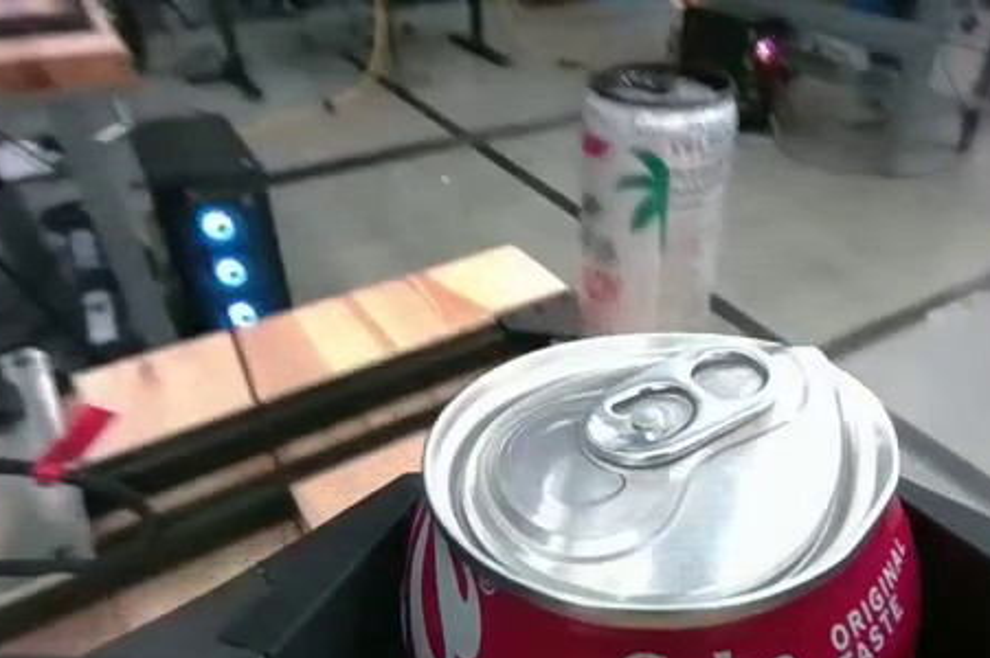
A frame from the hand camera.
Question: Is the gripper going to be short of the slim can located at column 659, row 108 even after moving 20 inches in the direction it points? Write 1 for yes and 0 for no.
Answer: 0

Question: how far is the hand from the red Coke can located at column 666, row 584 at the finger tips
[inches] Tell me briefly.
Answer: It measures 1.5 inches.

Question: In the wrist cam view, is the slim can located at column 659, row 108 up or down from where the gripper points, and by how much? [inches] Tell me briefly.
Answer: 2.4 inches up in the tool frame.

